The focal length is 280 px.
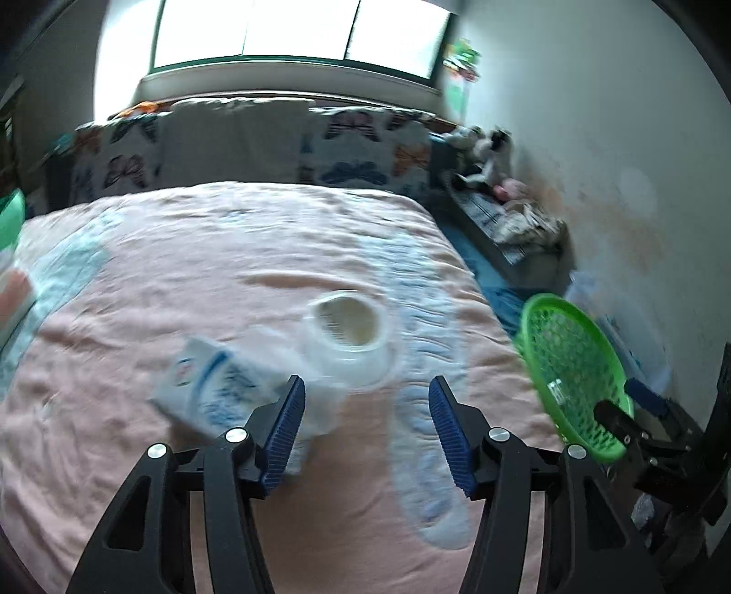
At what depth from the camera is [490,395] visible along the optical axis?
24.3cm

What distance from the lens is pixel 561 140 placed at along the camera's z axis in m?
0.790

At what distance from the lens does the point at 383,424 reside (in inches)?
8.17

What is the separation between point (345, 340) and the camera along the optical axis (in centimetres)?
23.1

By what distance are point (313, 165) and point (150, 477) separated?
3.647ft

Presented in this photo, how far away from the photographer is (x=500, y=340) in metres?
0.296

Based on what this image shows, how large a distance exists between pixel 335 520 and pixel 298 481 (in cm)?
3.7

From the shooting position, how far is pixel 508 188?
39.60 inches

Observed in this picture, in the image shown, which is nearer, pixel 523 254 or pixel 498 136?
pixel 523 254

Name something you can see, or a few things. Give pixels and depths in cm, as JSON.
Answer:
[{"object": "carton", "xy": [219, 388], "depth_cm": 15.5}, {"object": "bed", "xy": [137, 297], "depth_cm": 23.0}]

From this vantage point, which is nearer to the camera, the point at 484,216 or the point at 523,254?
the point at 523,254

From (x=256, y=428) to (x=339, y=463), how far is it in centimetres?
12.0

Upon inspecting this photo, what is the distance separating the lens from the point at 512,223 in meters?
0.903

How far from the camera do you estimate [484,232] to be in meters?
1.029

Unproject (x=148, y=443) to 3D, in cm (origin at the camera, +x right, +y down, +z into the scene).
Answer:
(-16.0, 9.8, 14.4)

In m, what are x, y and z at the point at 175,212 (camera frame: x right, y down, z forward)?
(-0.296, -0.155, 0.348)

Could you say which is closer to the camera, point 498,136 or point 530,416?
point 530,416

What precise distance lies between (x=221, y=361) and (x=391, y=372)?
0.142 m
